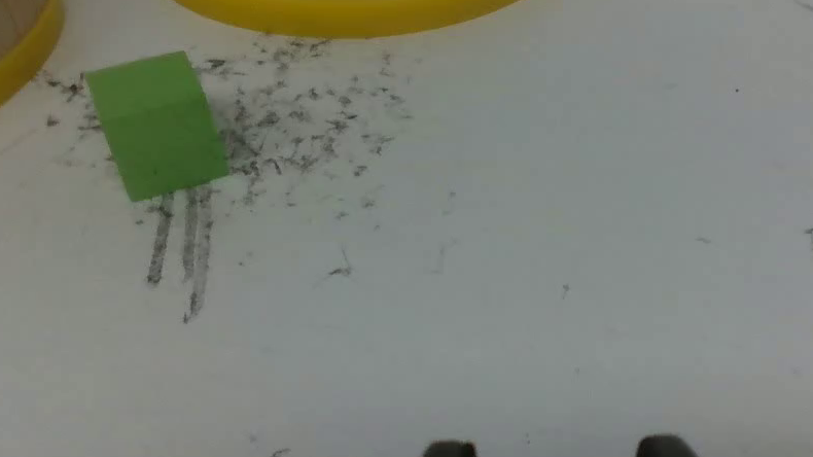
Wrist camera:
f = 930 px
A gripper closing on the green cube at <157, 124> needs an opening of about 3.5 cm.
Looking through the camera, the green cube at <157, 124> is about 30.8 cm away.
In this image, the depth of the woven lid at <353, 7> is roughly 38.9 cm.
